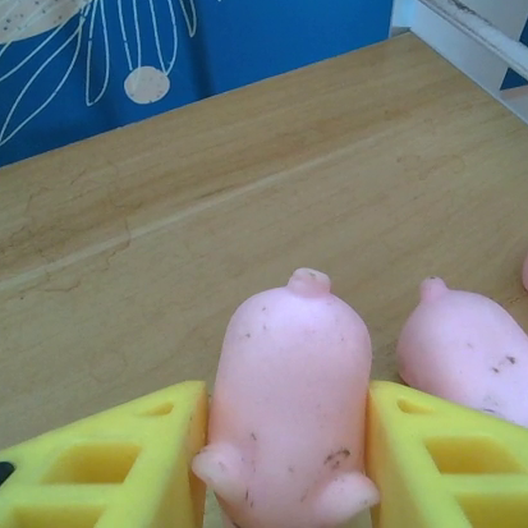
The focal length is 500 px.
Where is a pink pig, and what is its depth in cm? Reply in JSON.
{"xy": [281, 458], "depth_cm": 8.0}
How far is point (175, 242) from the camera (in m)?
0.159
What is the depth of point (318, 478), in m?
0.080
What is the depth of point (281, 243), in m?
0.158
